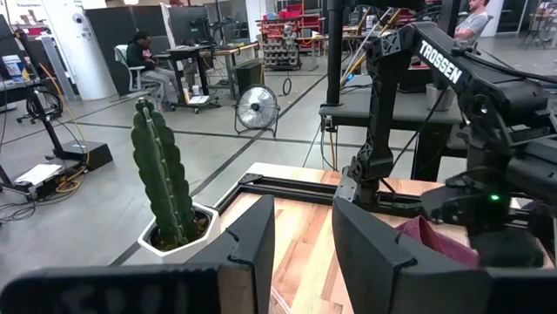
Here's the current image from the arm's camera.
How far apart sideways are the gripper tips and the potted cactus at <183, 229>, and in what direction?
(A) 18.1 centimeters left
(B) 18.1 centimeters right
A
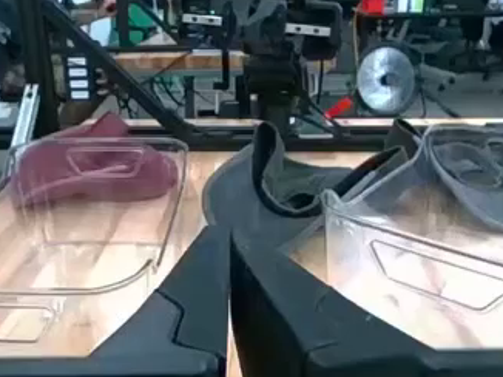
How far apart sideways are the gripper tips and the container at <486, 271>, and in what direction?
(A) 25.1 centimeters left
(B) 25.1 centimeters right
B
